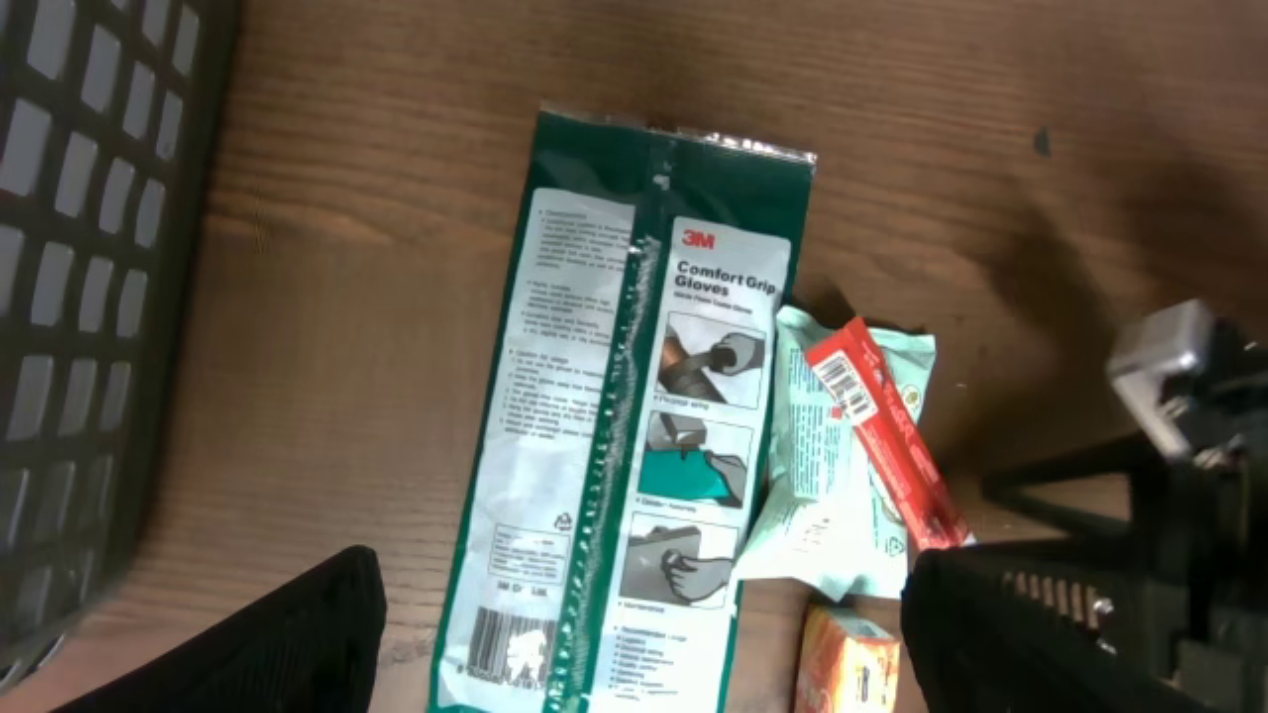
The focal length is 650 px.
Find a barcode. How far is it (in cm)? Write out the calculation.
Position in the image: (512, 640)
Edge pixels: (470, 641), (550, 656)
Size in pixels = √((550 − 470)² + (656 − 641)²) = 81 px
True size ≈ 3.5 cm
Depth = focal length × true size / size in pixels = 650 × 3.5 / 81 = 28.1 cm
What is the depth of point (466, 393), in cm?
30.0
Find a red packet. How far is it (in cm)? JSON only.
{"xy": [846, 363], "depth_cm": 28.2}
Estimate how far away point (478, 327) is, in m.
0.303
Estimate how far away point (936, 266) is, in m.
0.329
